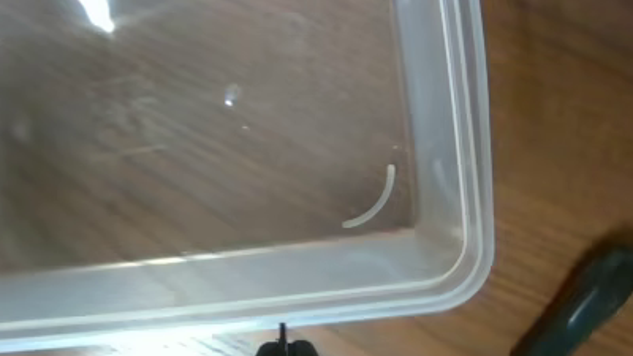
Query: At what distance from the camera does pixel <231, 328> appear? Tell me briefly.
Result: The estimated depth of pixel <231, 328> from the camera is 25.9 cm.
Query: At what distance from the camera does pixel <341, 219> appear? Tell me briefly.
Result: The estimated depth of pixel <341, 219> from the camera is 25.8 cm.
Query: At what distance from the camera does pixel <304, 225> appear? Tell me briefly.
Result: The estimated depth of pixel <304, 225> from the camera is 25.9 cm.
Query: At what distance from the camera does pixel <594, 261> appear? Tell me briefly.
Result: The estimated depth of pixel <594, 261> from the camera is 23.7 cm.
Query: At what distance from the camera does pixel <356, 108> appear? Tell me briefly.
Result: The estimated depth of pixel <356, 108> from the camera is 25.7 cm.
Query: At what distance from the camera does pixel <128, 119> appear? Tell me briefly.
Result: The estimated depth of pixel <128, 119> from the camera is 26.8 cm.
